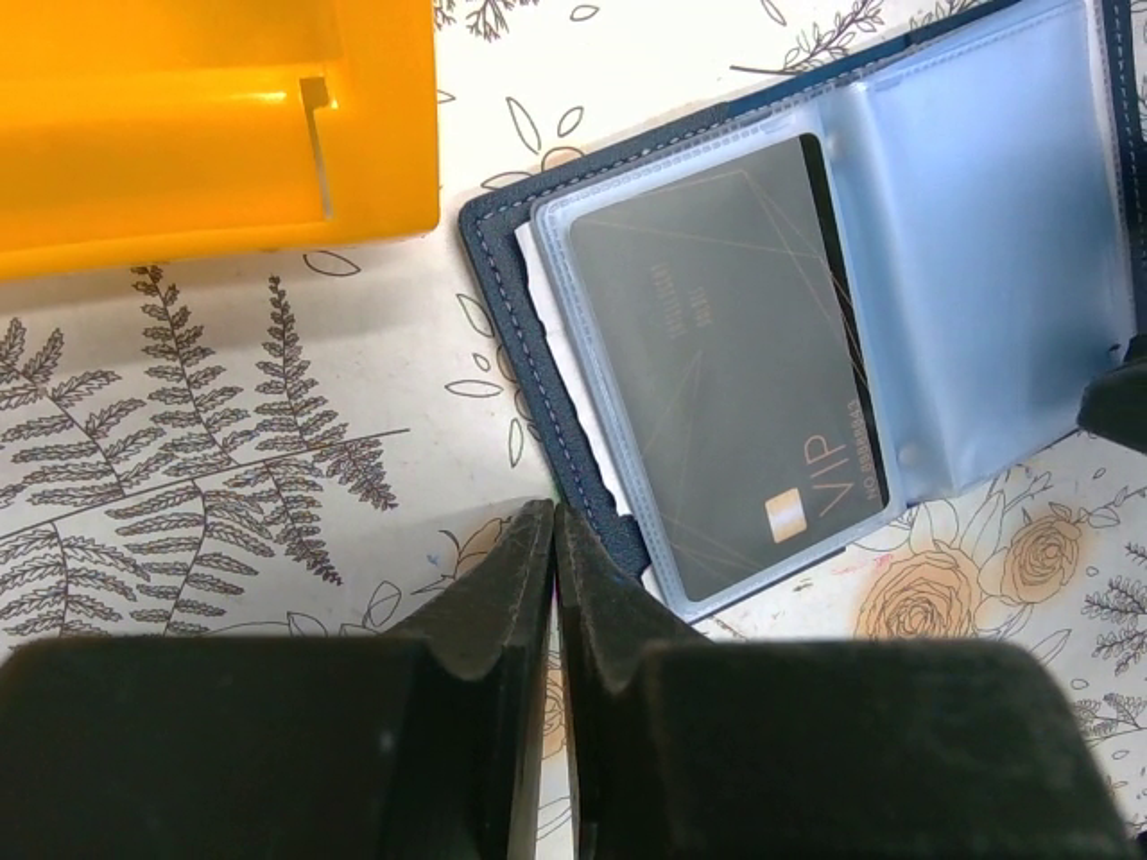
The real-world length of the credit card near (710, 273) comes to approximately 3.3 inches.
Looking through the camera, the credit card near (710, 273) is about 5.3 inches away.
